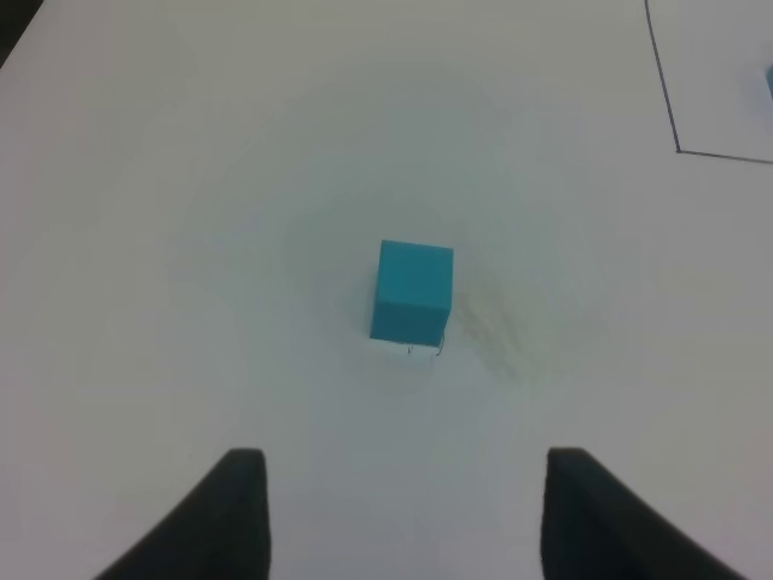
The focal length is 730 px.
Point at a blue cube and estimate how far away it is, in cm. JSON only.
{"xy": [412, 293], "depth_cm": 36.4}
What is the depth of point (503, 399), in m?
0.380
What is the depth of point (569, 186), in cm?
48.7
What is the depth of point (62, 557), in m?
0.314
